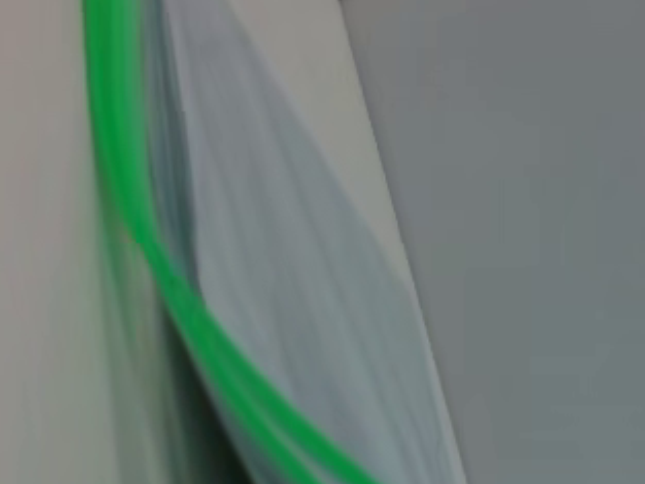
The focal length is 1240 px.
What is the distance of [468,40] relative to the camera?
20.31 inches

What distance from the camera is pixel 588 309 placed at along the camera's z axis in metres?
0.455

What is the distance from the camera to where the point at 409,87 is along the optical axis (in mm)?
514

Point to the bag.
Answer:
(318, 445)

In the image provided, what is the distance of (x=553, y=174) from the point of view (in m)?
0.483

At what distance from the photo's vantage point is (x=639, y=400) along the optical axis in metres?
0.435

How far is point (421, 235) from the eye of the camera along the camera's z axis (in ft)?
1.606

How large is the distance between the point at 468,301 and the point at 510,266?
0.021 meters

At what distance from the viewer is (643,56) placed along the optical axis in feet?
1.625

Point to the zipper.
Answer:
[186, 324]

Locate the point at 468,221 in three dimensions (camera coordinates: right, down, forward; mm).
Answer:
(57, -8, 484)

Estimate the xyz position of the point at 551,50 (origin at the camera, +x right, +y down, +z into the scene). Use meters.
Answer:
(0.092, -0.077, 0.505)

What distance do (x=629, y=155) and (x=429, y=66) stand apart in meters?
0.091

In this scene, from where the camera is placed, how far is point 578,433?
0.437 m
